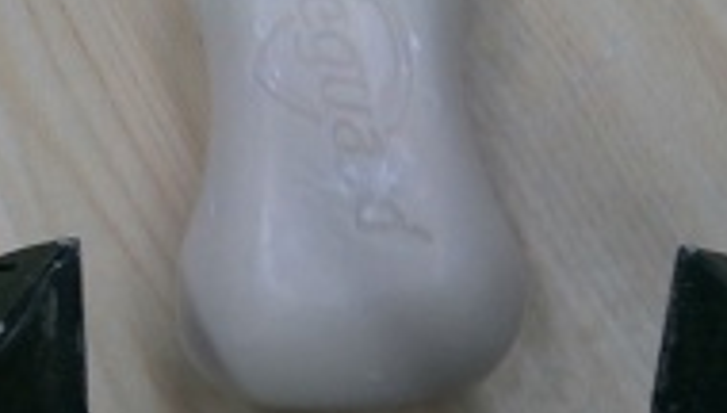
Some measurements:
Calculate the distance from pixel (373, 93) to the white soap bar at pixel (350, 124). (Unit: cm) 0.6 centimeters
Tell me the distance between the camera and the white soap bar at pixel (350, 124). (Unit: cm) 11.9 centimeters
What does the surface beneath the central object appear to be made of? Light-coloured wood
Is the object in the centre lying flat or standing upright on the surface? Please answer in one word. Flat
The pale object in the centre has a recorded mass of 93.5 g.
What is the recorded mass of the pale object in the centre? 93.5 g
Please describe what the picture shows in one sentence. A pale, smooth, rounded object with embossed lettering lies on a light wood-grained surface, with a dark gripper finger visible at each lower corner.
